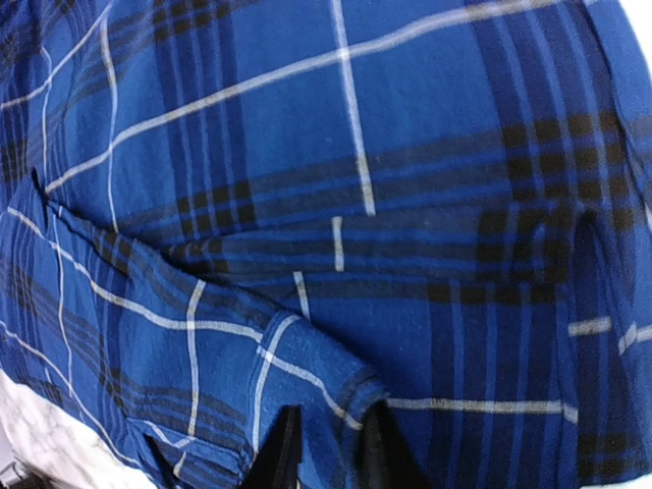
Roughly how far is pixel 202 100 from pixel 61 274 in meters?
0.142

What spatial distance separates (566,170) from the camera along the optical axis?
0.256 feet

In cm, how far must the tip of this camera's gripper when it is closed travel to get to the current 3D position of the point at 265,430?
3.0

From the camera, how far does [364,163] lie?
0.106m

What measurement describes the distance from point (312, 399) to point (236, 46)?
0.131m

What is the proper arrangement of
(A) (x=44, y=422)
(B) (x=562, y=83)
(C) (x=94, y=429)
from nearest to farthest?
(B) (x=562, y=83) → (C) (x=94, y=429) → (A) (x=44, y=422)

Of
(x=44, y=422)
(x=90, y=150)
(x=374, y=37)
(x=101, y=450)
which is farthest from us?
(x=44, y=422)

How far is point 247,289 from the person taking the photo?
0.126m

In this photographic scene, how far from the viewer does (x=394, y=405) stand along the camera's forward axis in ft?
0.350

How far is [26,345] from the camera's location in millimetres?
212

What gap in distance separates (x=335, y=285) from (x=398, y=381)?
0.038m

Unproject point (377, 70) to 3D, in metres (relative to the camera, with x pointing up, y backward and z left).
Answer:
(0.054, -0.102, -0.019)

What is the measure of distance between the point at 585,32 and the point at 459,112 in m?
0.048

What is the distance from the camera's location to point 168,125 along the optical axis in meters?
0.137

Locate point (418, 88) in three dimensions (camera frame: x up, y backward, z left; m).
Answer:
(0.046, -0.096, -0.030)

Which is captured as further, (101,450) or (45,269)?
(101,450)

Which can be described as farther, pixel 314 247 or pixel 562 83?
pixel 314 247

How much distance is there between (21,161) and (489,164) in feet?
1.133

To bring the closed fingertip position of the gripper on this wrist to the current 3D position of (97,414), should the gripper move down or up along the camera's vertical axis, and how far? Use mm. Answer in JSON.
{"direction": "down", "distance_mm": 57}

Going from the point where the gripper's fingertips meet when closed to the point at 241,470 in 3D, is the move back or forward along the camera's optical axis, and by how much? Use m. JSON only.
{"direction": "forward", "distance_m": 0.033}

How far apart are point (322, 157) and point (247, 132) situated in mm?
33

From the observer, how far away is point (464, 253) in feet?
0.287

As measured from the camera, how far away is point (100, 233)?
152 millimetres

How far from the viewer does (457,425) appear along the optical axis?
3.81 inches

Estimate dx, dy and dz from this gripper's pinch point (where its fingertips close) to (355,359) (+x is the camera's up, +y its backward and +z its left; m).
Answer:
(0.018, -0.003, -0.010)

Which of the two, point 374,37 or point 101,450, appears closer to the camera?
point 374,37

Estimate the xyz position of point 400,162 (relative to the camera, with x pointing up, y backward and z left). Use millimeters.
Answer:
(24, -100, -25)
